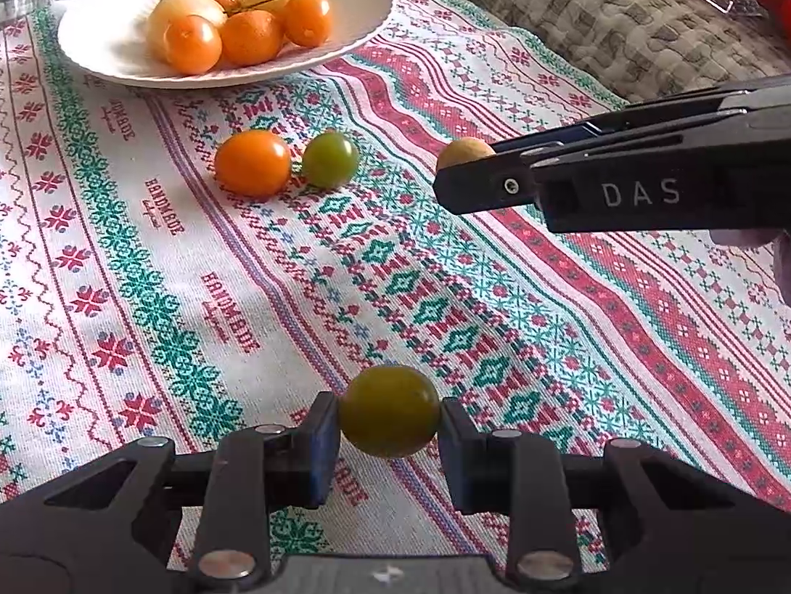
### Determine the physical width of the green tomato @ column 329, row 157. A rough figure will do.
1 in

### Can the hand, opened 3 in, get around the orange tomato @ column 252, row 164?
yes

